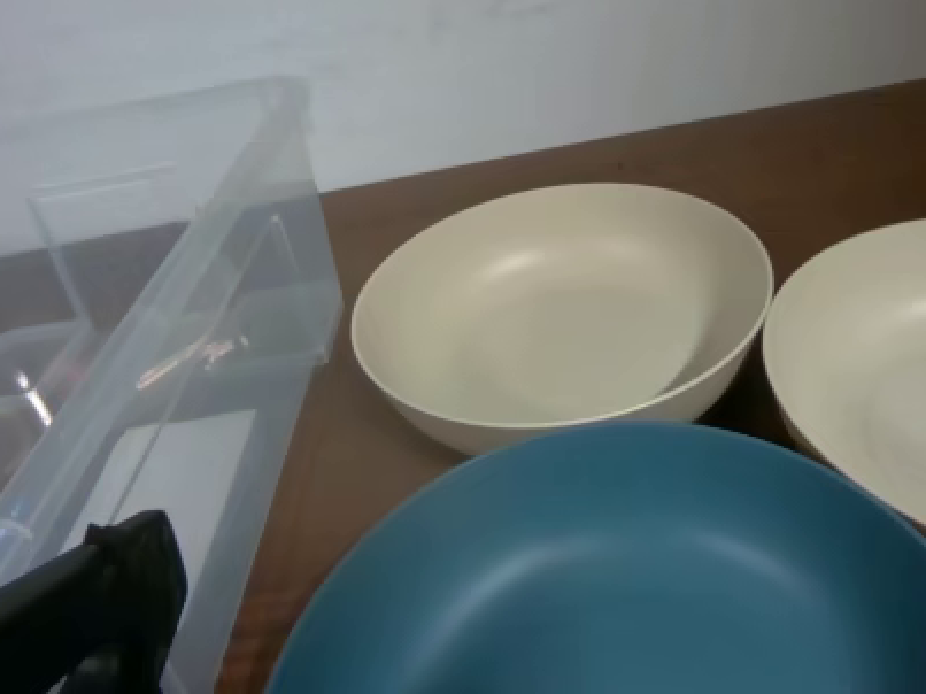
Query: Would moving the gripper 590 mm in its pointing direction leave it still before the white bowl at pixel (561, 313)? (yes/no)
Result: no
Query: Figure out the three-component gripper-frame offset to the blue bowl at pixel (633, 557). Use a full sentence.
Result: Your fingertips get to the blue bowl at pixel (633, 557) if you move the hand 34 mm to the right, 136 mm down and 135 mm forward.
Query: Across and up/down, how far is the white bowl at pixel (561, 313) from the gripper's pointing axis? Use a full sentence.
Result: To line the gripper up with the white bowl at pixel (561, 313) in its own frame, it should move 11 mm to the right and 123 mm down.
